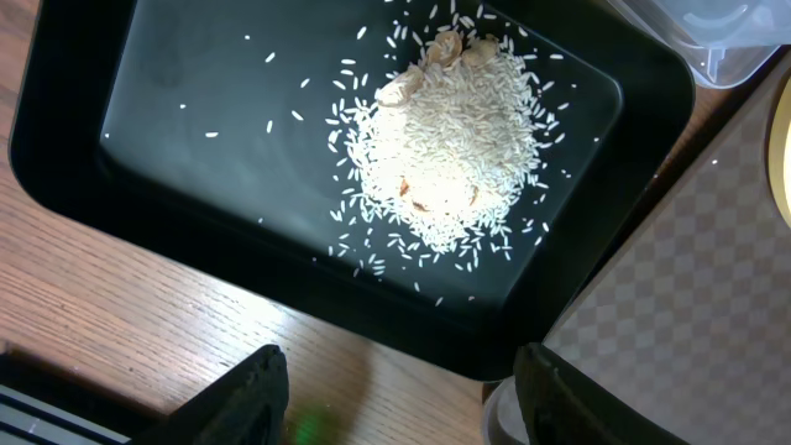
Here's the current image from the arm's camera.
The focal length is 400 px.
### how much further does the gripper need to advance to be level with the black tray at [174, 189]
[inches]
5.4

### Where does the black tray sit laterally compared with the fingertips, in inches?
left 4.9

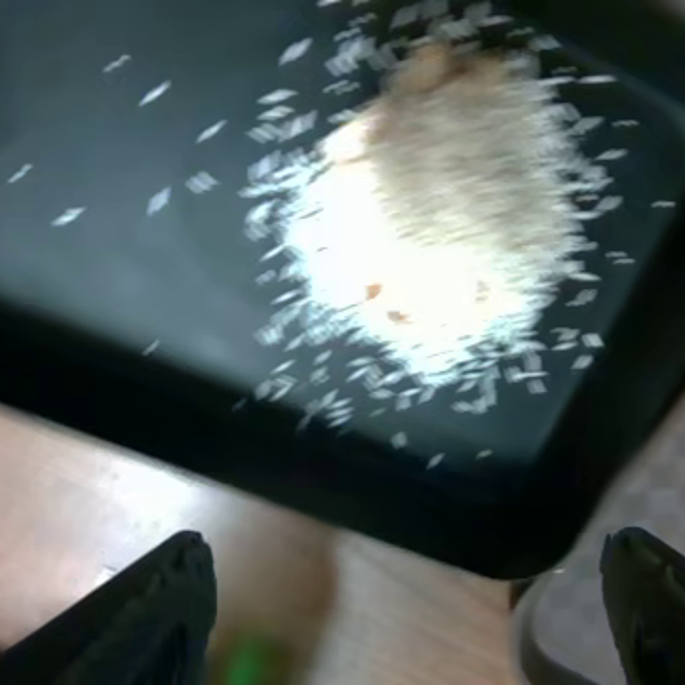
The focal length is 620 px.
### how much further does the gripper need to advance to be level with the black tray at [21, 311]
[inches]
5.1

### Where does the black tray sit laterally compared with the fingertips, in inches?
left 5.3

